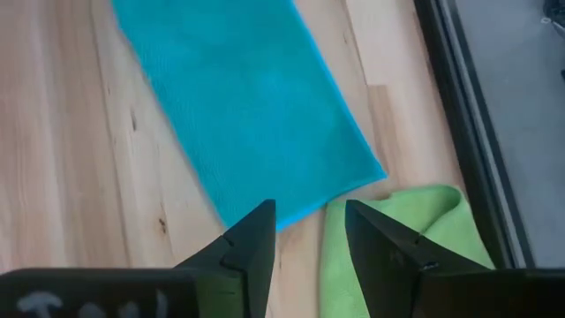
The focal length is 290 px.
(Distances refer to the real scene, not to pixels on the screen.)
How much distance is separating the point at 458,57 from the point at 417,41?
0.048m

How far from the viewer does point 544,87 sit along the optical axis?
72.98 inches

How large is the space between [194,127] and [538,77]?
8.011 ft

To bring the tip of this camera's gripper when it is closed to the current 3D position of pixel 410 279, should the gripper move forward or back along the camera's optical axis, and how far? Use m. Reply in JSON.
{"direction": "back", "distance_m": 0.048}

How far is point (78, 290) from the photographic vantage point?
0.035m

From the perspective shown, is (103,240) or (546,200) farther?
(546,200)

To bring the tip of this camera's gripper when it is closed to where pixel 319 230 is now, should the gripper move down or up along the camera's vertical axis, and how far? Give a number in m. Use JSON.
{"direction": "down", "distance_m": 0.040}

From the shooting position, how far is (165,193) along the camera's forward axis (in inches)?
8.05

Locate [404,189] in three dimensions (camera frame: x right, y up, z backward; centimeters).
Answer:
(11.7, -2.8, -27.7)

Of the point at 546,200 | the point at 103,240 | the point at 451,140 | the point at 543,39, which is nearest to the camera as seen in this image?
the point at 103,240

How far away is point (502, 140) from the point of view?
1.618 meters

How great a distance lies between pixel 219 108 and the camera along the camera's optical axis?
0.228 meters

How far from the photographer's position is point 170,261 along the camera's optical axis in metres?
0.198

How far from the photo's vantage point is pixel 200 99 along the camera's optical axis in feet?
0.737

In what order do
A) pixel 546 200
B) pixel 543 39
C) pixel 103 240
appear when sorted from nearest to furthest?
pixel 103 240 → pixel 546 200 → pixel 543 39

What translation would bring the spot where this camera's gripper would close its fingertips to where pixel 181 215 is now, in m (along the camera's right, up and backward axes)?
(-0.084, -0.021, -0.096)

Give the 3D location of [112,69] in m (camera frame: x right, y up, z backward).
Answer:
(-0.125, 0.067, -0.207)

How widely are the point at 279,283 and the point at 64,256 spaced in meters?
0.146

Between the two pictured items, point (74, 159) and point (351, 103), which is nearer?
point (74, 159)

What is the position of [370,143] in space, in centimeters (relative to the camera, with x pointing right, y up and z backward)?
(8.2, 1.6, -27.3)

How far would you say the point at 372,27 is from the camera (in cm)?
30.0

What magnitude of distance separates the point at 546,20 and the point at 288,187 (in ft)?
9.057

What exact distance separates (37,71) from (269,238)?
0.210m

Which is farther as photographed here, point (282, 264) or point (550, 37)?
point (550, 37)

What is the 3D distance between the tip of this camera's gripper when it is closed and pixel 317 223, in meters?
0.136

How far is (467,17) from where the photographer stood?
1.746 m

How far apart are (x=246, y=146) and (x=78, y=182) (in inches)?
4.62
